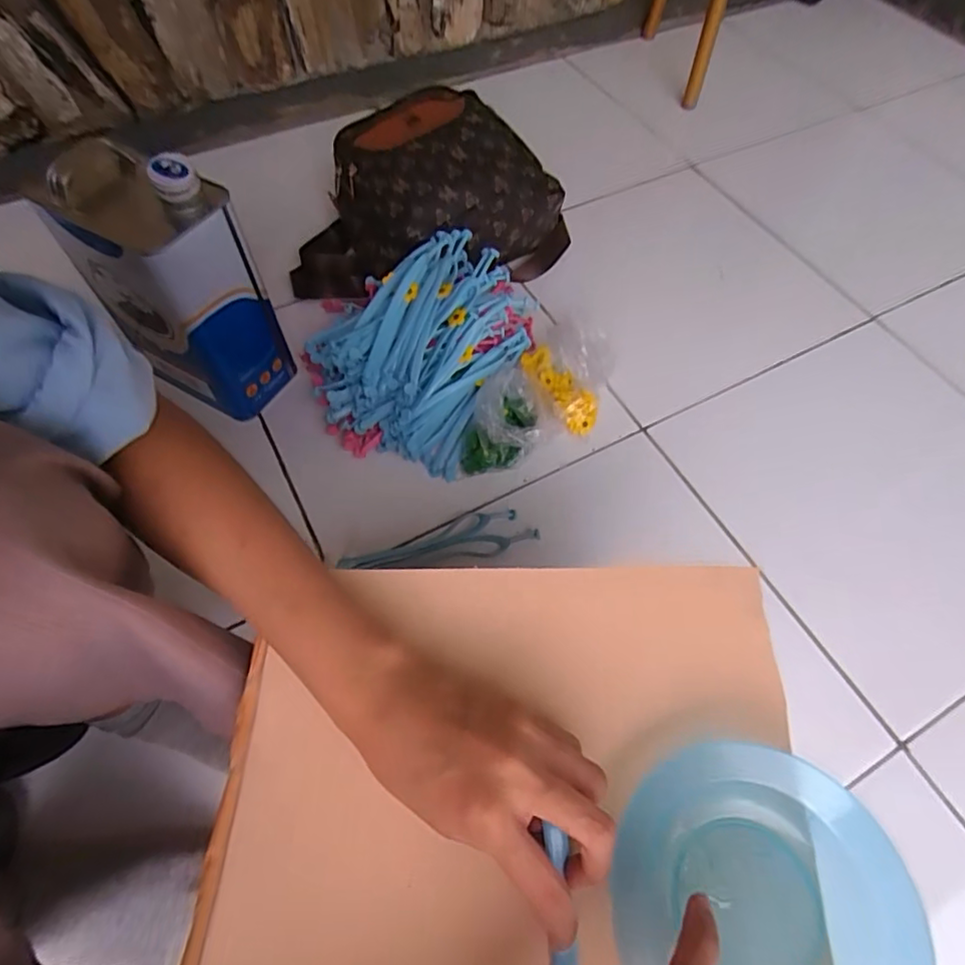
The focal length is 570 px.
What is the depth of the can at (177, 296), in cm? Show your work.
Edge pixels: (79, 141), (272, 401)
Physical size: about 34.1 cm
Size in the image = sqrt((272 - 79)^2 + (401 - 141)^2) = 324 px
Depth = focal length * physical size / size in the image = 570 * 34.1 / 324 = 60.0 cm
